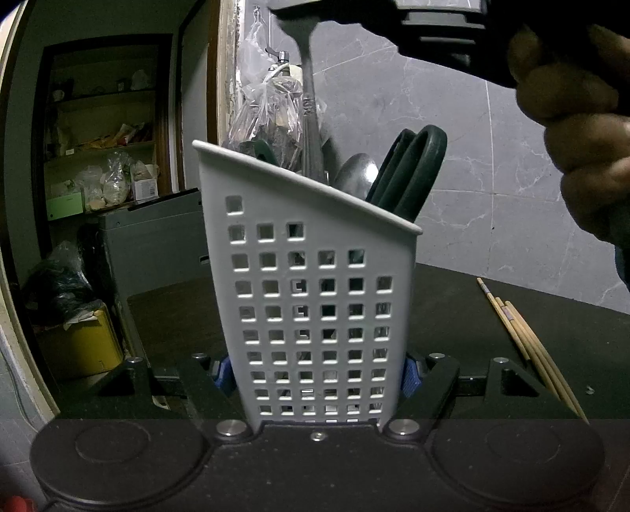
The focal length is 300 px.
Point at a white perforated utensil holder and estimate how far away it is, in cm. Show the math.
Position in the image: (314, 267)
Opposite edges: (214, 286), (411, 278)
Apparent size = sqrt((411 - 214)^2 + (286 - 278)^2) = 197 px
Real size ≈ 5.9 cm
Depth = focal length * real size / apparent size = 300 * 5.9 / 197 = 9.0 cm
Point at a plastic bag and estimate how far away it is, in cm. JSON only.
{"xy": [117, 182], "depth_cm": 146.3}
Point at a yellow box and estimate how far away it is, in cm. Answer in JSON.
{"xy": [88, 349], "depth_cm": 114.3}
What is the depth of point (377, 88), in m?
0.499
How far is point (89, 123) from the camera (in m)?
1.226
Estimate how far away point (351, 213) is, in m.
0.078
